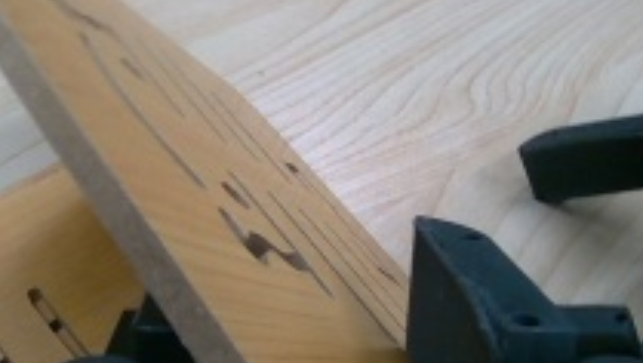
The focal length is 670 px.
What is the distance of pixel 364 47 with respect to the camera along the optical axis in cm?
26.7

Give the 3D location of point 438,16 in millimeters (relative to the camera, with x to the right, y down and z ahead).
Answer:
(48, -69, 294)

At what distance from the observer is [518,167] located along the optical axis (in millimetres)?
241

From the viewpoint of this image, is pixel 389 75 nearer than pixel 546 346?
No

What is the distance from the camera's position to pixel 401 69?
0.864 ft

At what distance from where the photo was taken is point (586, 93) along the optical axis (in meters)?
0.281

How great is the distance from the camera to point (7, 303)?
0.496ft

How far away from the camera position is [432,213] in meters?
0.216

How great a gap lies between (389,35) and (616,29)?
115mm

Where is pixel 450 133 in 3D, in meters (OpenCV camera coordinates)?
(0.045, -0.016, 0.244)

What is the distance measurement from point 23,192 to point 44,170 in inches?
0.58

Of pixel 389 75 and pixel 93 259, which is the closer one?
pixel 93 259

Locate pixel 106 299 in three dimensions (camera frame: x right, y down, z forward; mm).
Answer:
(-53, 29, 158)

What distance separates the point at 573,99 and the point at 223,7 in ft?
0.467

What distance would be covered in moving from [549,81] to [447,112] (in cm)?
5.5

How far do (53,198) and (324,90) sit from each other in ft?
0.349

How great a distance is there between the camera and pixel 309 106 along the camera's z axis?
0.774ft

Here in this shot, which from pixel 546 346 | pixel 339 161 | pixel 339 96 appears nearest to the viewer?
pixel 546 346

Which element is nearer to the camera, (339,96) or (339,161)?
(339,161)

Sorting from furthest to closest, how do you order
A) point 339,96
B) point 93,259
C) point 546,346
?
point 339,96, point 93,259, point 546,346

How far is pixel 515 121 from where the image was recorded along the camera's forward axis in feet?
0.846

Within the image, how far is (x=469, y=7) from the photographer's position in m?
0.304

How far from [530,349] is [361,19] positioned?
0.219m
